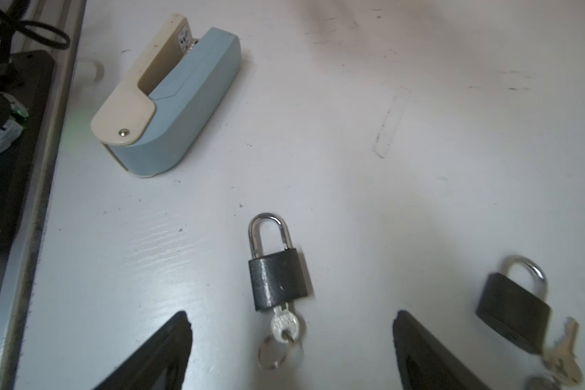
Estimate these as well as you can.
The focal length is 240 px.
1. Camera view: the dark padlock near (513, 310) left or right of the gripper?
right
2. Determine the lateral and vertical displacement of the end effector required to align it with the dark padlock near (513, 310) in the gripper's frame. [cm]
13.0 cm right, then 3.4 cm down
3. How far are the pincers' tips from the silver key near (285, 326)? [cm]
roughly 5.0 cm
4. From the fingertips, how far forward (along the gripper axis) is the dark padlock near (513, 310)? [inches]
roughly 1.2 in
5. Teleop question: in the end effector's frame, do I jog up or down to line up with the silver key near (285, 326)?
down
